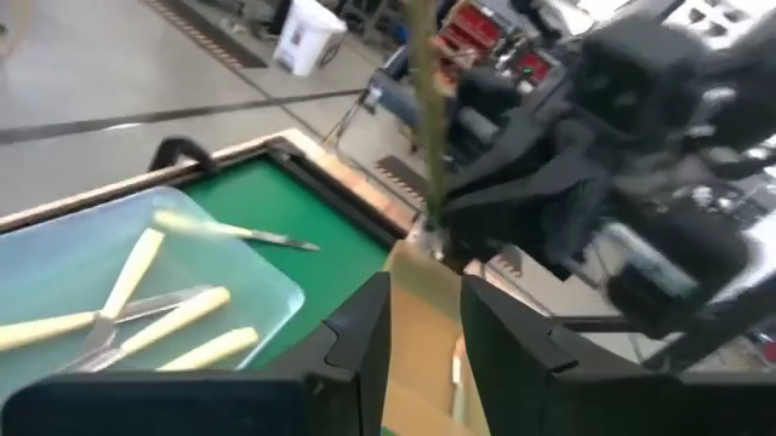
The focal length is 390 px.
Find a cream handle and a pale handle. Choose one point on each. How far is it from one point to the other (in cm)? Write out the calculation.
Cream handle: at (149, 242), depth ≈ 39.2 cm
Pale handle: at (214, 297), depth ≈ 39.3 cm
Offset in the image plane ≈ 8.5 cm
Depth offset = 39.3 − 39.2 = 0.1 cm
Total distance = √(offset in the image plane² + depth offset²) = √(8.5² + 0.1²) = 8.5 cm
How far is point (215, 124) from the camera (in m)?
2.320
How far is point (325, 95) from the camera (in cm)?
370.4
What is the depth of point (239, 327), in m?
0.394
